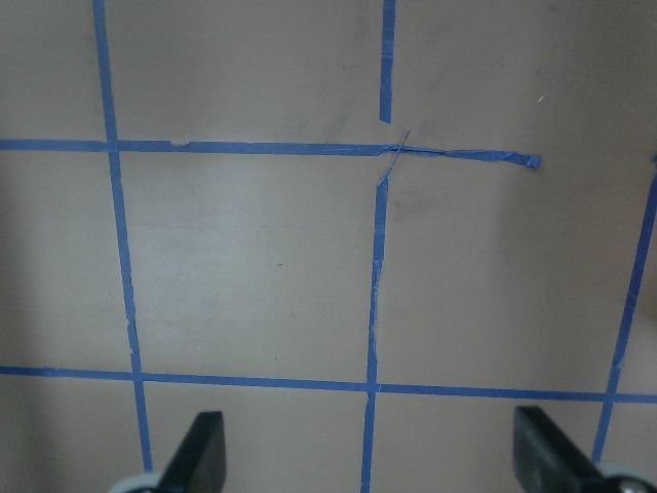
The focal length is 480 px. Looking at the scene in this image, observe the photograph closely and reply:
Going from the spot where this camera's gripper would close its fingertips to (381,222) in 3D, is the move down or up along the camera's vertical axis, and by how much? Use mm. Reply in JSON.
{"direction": "up", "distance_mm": 81}

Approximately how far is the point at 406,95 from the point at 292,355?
26.9cm

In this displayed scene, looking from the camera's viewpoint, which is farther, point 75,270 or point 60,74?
point 75,270

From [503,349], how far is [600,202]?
160mm

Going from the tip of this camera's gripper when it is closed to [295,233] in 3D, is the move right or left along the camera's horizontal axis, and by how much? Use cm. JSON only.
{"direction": "left", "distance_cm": 4.4}

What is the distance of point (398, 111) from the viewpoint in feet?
1.327

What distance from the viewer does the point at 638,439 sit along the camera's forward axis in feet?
1.573

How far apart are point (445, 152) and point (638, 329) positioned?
0.820 ft

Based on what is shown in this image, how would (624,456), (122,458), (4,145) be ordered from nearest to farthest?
(4,145) < (624,456) < (122,458)

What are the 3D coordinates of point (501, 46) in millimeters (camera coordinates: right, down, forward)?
(139, -163, 385)

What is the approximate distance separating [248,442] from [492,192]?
0.356 metres

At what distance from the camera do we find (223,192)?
43.4cm

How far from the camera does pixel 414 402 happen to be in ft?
1.587

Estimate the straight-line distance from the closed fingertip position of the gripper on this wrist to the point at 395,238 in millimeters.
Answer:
288

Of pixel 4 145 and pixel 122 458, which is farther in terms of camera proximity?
pixel 122 458

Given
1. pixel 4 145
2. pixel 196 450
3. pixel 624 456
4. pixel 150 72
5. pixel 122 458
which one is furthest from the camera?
pixel 122 458

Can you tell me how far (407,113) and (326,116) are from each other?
68 millimetres

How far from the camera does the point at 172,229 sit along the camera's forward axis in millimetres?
448

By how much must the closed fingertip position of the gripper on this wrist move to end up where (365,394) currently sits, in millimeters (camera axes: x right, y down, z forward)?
(25, 92, 325)

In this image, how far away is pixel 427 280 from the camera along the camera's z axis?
0.446m

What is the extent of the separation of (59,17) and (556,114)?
1.400 feet

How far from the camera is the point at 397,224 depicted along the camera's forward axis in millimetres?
432

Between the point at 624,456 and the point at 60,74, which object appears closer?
the point at 60,74

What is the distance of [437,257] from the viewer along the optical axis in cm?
43.9

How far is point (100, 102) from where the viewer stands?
0.418 meters

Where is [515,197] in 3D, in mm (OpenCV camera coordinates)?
(164, -44, 419)

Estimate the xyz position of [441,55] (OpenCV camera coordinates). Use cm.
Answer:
(9.2, -15.7, 39.0)
